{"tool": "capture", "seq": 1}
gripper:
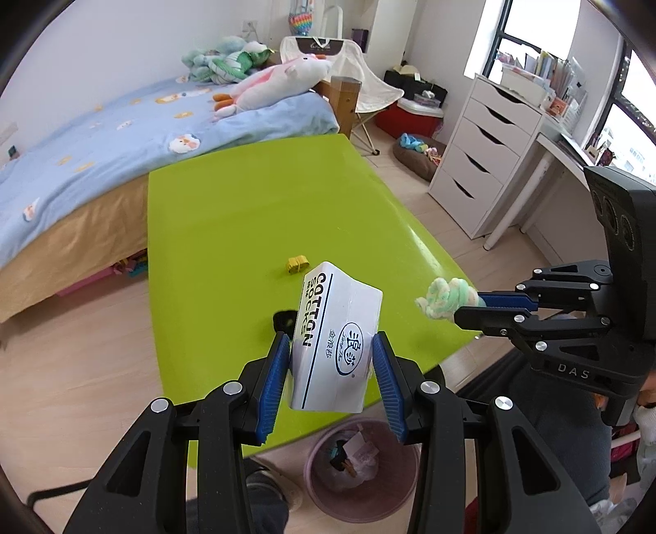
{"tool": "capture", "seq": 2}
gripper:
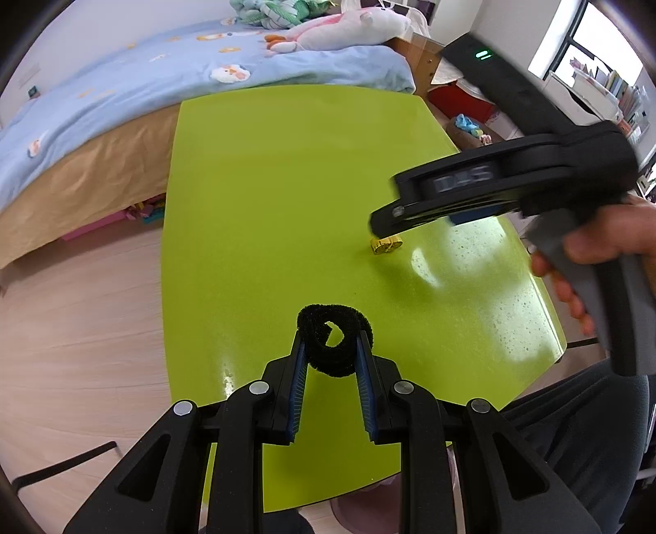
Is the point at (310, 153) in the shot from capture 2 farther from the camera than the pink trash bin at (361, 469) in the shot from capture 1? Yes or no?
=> no
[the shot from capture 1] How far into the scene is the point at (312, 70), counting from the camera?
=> roughly 21.0 inches
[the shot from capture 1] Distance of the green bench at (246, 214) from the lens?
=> roughly 15.3 inches
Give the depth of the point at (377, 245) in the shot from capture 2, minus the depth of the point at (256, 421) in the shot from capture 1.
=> 6.2 inches
